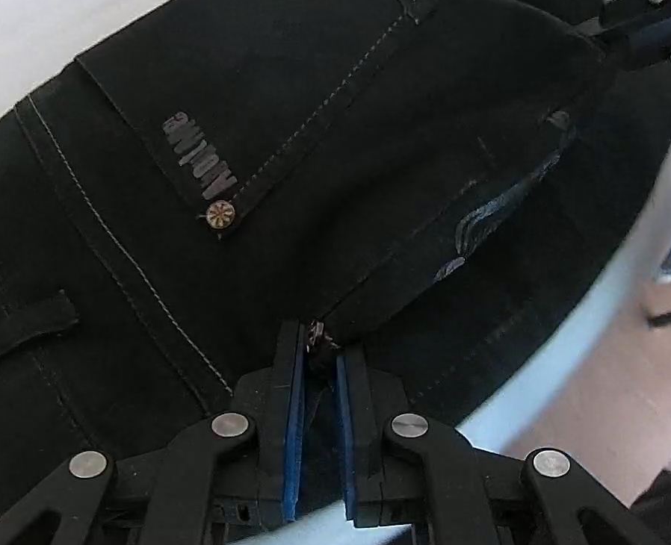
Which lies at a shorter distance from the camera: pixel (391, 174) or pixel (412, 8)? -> pixel (391, 174)
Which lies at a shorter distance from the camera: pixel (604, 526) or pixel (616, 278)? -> pixel (604, 526)
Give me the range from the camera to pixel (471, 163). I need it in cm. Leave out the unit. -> 13.7
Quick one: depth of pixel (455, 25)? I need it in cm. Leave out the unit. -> 15.8
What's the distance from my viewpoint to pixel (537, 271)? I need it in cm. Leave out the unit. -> 13.8
